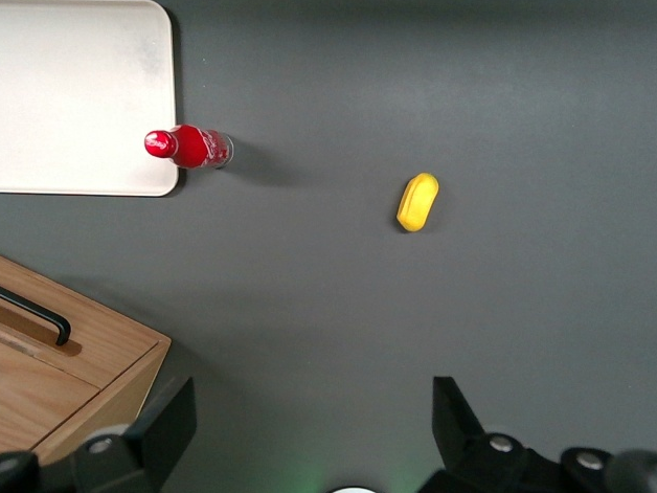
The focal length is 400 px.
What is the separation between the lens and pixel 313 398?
0.657 metres

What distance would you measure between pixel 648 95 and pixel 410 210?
14.65 inches

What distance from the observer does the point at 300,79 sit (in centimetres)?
56.6

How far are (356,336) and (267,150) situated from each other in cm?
31.5

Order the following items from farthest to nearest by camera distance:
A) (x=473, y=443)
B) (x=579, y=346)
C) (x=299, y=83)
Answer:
(x=579, y=346) → (x=299, y=83) → (x=473, y=443)

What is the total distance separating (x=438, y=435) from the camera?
0.419 ft

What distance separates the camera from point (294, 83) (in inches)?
22.33

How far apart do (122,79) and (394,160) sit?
40.6 centimetres

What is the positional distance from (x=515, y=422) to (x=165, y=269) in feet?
2.014

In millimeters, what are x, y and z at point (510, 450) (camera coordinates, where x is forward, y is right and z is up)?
(90, 41, -46)

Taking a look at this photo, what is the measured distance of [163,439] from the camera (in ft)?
0.390

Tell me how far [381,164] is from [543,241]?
0.883 feet

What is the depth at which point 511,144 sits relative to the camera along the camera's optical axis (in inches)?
22.50

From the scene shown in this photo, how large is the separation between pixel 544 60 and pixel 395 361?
0.490 m

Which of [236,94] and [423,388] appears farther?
[423,388]

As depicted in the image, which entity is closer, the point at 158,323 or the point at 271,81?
the point at 271,81

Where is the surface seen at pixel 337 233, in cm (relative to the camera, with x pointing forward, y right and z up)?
(60.5, 1.4, 1.9)

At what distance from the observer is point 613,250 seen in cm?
59.4

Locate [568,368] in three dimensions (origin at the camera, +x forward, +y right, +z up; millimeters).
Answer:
(632, 383, -196)

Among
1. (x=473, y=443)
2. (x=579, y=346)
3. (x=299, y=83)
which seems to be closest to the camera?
(x=473, y=443)

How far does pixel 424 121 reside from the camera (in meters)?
0.570

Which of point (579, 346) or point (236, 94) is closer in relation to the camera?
point (236, 94)

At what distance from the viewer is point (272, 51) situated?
1.838ft
